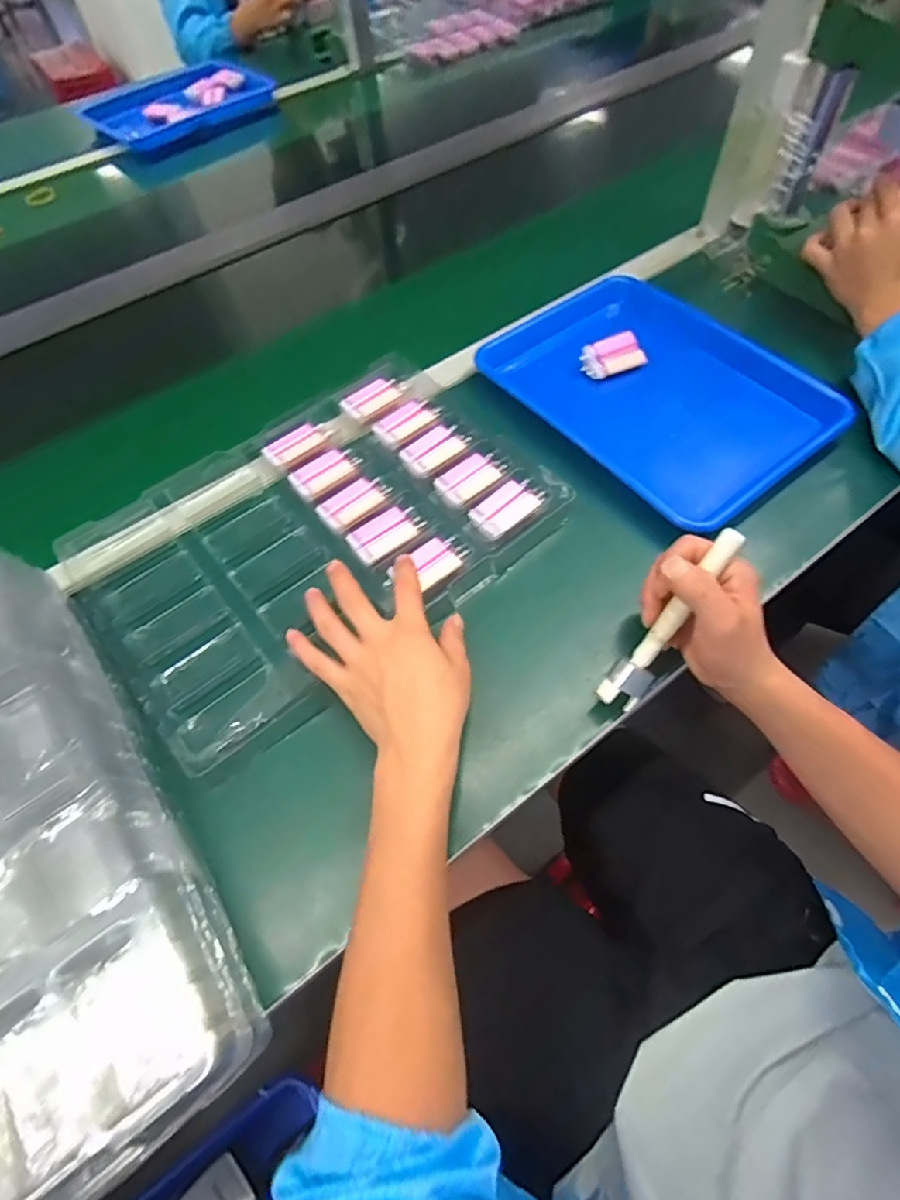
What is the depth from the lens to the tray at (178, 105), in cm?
113.3
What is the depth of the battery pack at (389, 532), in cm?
53.0
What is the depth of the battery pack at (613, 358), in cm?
63.0
